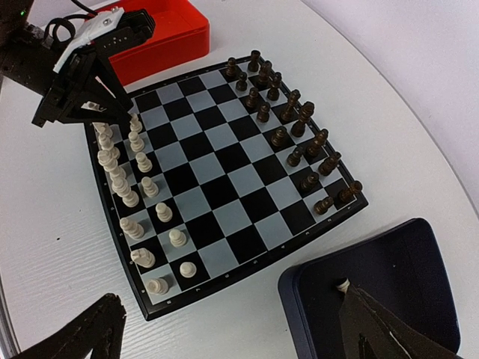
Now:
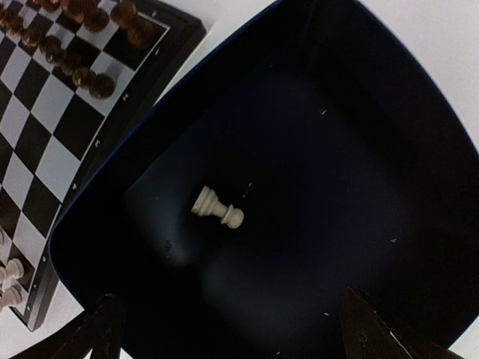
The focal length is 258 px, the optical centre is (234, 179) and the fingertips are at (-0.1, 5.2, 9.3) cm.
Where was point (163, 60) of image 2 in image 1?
[349, 212]
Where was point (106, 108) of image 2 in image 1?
[318, 219]
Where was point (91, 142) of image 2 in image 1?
[304, 230]
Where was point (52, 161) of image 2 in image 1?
[272, 225]
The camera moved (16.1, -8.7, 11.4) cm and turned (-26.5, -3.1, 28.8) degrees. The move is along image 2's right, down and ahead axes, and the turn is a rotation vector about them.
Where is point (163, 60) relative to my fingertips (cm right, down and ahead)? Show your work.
Same point in image 1: (349, 212)
Lens distortion: too large to triangulate
Depth by eye ≈ 13.2 cm
Right of the camera ≈ -4.0 cm
Down from the camera ≈ -6.8 cm
From the fingertips = (right, down, depth) − fingertips = (-4.0, -6.8, 13.2) − (-0.1, 5.2, 9.3) = (-3.9, -12.0, 3.9) cm
Between the fingers? no
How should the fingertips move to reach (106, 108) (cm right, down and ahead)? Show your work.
Same point in image 1: (318, 219)
Lens distortion: too large to triangulate
Depth by eye ≈ 13.5 cm
Right of the camera ≈ -7.5 cm
Down from the camera ≈ -4.2 cm
From the fingertips = (right, down, depth) − fingertips = (-7.5, -4.2, 13.5) − (-0.1, 5.2, 9.3) = (-7.4, -9.4, 4.2) cm
Between the fingers? no
